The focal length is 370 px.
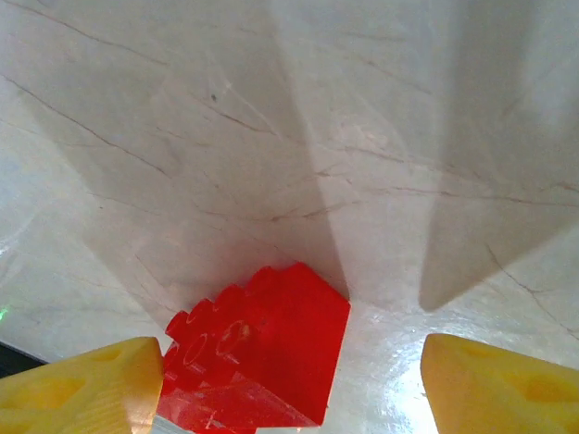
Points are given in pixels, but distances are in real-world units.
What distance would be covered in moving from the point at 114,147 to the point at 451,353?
3.49 inches

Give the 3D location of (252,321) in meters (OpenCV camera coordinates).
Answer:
(-0.009, 0.024, 0.084)

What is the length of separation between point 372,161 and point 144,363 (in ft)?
0.221

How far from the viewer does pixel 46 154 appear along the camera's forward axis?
0.094 meters

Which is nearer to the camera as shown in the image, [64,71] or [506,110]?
[506,110]

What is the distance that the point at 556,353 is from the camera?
8.5cm

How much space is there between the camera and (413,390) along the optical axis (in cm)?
11.8

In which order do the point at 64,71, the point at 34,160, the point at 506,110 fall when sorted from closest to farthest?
1. the point at 506,110
2. the point at 64,71
3. the point at 34,160

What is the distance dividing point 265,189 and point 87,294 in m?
0.112

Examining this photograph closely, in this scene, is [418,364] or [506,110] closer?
[506,110]

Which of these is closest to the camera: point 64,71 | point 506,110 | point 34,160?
point 506,110

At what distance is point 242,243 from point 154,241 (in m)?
0.030

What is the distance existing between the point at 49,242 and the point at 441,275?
129 millimetres

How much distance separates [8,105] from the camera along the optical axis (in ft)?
0.283

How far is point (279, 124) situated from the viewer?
0.067m

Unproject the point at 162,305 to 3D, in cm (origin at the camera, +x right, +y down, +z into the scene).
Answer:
(-4.7, 3.3, 13.4)

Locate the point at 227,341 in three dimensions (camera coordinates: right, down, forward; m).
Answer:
(-0.014, 0.028, 0.081)

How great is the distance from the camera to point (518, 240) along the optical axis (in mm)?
68

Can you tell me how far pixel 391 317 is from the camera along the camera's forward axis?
0.313ft

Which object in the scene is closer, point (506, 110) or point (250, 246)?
point (506, 110)

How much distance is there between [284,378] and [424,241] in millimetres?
41

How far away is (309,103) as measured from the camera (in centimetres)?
6.2

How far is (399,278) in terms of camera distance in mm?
84
